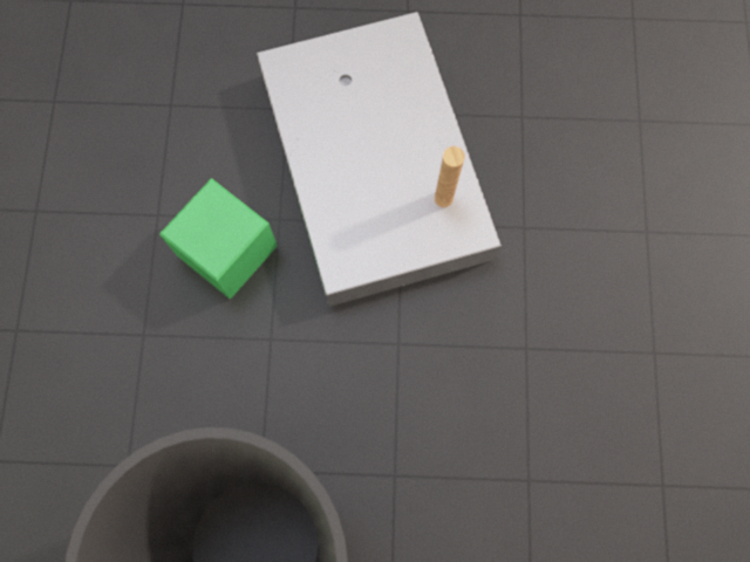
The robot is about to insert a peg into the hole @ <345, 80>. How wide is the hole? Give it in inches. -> 0.2 inches.
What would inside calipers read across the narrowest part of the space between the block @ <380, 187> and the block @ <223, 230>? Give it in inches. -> 0.6 inches.
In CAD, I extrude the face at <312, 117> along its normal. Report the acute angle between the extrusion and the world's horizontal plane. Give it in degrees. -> 90 deg.
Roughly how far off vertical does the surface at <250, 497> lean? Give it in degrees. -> 90 deg.
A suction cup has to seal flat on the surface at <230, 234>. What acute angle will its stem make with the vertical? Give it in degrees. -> 0 deg.
